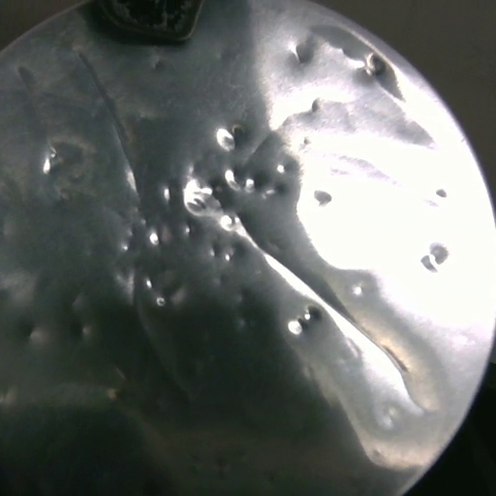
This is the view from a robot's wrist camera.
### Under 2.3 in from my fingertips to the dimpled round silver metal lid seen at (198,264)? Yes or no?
No

